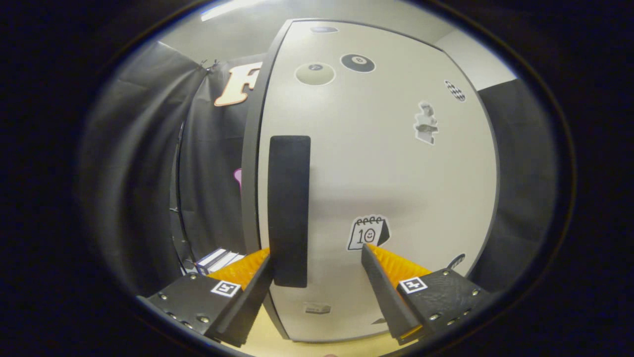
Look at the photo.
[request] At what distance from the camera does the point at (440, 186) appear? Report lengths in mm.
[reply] 155 mm
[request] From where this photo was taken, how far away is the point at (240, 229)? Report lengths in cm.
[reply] 63.4 cm
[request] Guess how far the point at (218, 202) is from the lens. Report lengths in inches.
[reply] 24.7 in
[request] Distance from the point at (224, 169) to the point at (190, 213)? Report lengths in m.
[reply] 0.335 m
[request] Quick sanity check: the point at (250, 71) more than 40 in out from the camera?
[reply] nope
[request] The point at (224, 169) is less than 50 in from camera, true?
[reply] yep
